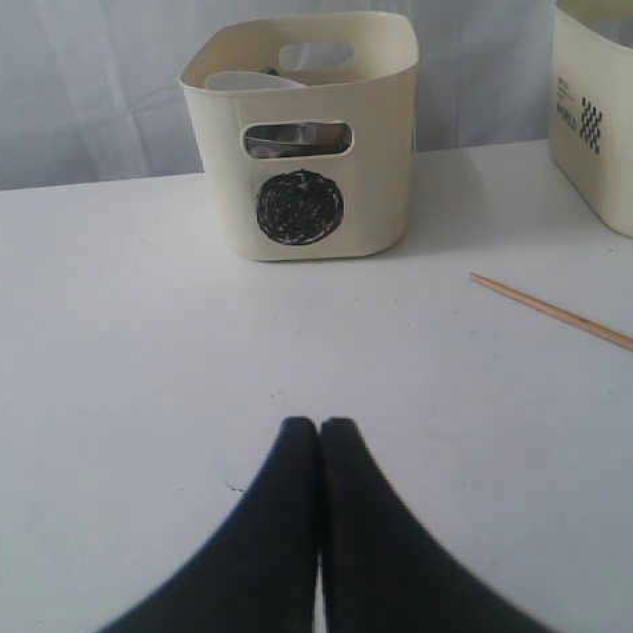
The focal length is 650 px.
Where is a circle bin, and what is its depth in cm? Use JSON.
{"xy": [336, 203], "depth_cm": 48.9}
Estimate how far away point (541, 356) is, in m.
0.404
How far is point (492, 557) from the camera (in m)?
0.288
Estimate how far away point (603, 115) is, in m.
0.499
